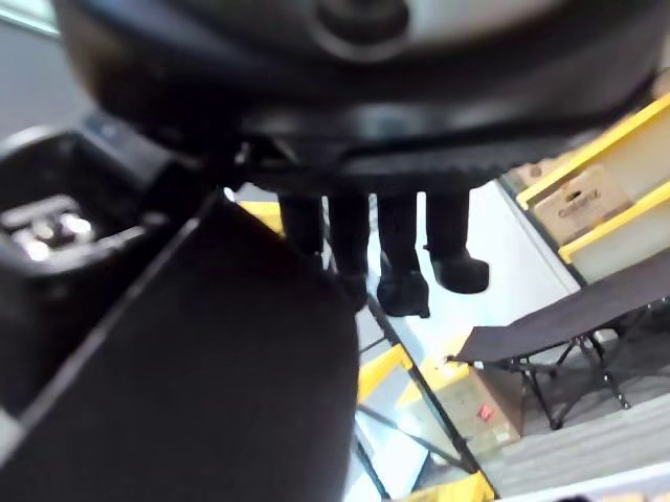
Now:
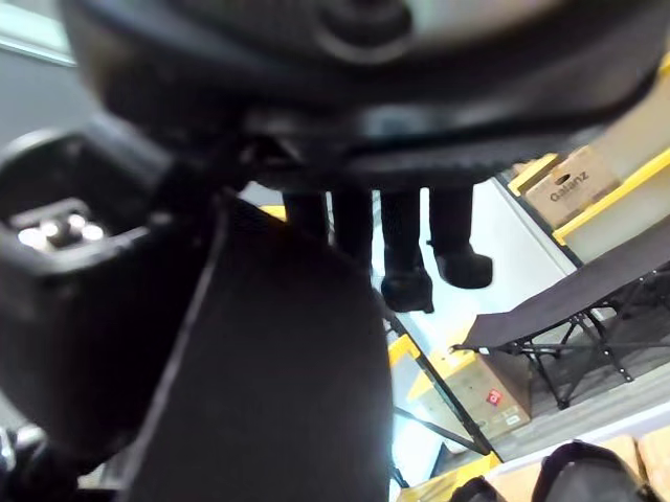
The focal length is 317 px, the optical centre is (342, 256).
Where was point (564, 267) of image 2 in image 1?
[568, 285]
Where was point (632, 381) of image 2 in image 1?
[630, 408]
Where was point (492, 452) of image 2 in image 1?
[479, 471]
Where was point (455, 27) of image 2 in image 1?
moved
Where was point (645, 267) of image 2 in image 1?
[653, 293]
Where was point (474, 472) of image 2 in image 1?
[458, 495]
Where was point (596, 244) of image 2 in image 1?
[602, 264]
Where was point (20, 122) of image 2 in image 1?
[18, 95]
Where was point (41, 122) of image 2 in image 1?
[40, 97]
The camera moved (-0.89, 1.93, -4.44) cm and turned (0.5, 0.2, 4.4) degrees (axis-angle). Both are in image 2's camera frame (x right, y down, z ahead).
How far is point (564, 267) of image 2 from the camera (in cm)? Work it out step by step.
Match in image 1: (568, 285)
Lens distortion: small
With the camera's turn undone = (568, 285) rotated by (-0.5, -0.2, -4.4) degrees = (568, 270)
Disparity in x = 568 - 564 = 4 px, too small to triangulate
Estimated depth: about 232.8 cm
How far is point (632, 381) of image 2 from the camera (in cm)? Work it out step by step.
Match in image 1: (630, 408)
Lens distortion: small
With the camera's turn undone = (630, 408) rotated by (-0.5, -0.2, -4.4) degrees = (640, 388)
Disparity in x = 640 - 632 = 8 px, too small to triangulate
Estimated depth: about 138.0 cm
